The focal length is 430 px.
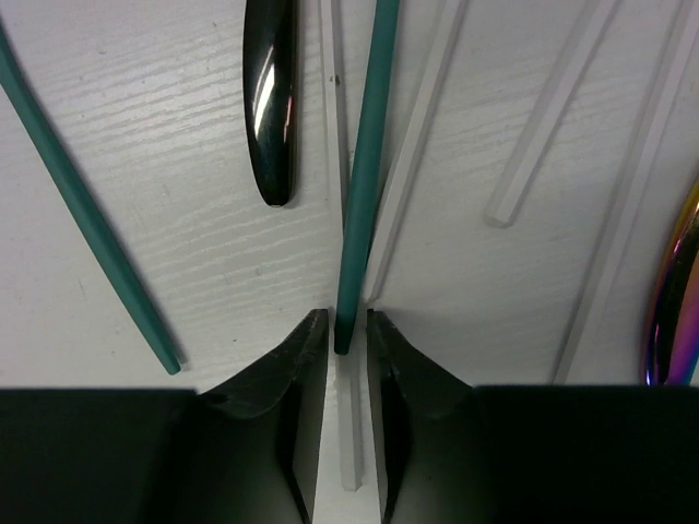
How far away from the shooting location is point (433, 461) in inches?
1.83

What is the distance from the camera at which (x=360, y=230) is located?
0.140 m

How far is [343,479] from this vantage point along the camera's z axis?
16.4cm

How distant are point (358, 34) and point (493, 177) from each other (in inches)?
2.38

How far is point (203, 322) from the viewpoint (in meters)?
0.158

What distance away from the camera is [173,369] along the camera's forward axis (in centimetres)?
15.9

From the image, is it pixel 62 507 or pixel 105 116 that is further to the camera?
pixel 105 116

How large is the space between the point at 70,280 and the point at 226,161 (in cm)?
7.8

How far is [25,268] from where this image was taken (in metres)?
0.164

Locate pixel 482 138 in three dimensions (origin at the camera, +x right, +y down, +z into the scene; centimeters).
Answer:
(4.2, -3.8, 13.3)

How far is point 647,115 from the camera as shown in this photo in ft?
0.411

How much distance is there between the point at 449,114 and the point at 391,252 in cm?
4.7

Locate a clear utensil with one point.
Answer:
[347,438]

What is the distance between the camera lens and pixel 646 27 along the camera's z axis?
121 mm

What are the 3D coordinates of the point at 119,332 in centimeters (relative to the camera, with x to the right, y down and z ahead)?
(-8.7, 2.8, 16.4)

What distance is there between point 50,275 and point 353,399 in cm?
12.4

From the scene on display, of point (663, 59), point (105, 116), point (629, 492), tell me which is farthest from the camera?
point (105, 116)

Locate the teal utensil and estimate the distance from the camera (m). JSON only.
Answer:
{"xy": [366, 164], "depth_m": 0.136}
